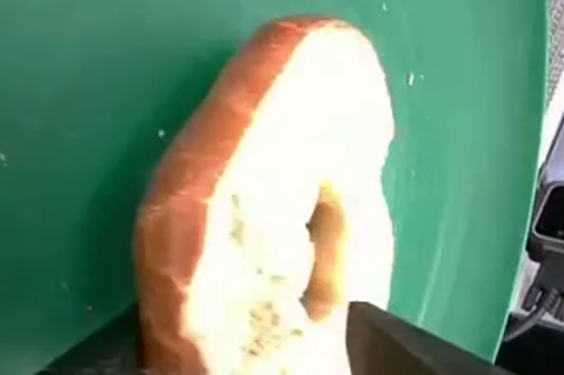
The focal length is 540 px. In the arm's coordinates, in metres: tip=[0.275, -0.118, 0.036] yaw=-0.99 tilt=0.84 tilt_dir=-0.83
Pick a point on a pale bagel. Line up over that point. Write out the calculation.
Pale bagel: at (274, 245)
Spot straight below the gripper: (253, 327)
Error right in the image ~ 0.000 m
Error up in the image ~ 0.018 m
Image right, in the arm's axes = (cos(yaw), sin(yaw)) = (cos(-0.99), sin(-0.99)) = (0.549, -0.836)
Image up, in the arm's axes = (-sin(yaw), cos(yaw)) = (0.836, 0.549)
Move = error right * image right + error up * image up = 0.000 * (0.549, -0.836) + 0.018 * (0.836, 0.549) = (0.015, 0.010) m
New position = tip + move = (0.275, -0.118) + (0.015, 0.010) = (0.290, -0.108) m
Length of the move = sqrt(0.015**2 + 0.010**2) = 0.018 m
Lined up before the move (within 0.02 m)? 0.018 < 0.02, so yes
